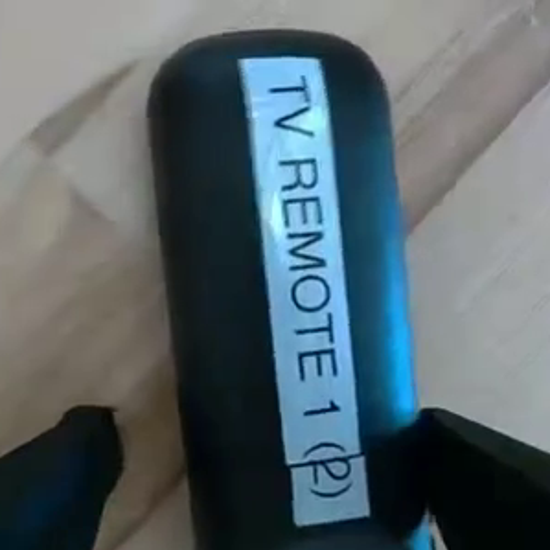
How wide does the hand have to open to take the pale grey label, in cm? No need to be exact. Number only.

1

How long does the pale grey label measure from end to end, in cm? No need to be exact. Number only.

6

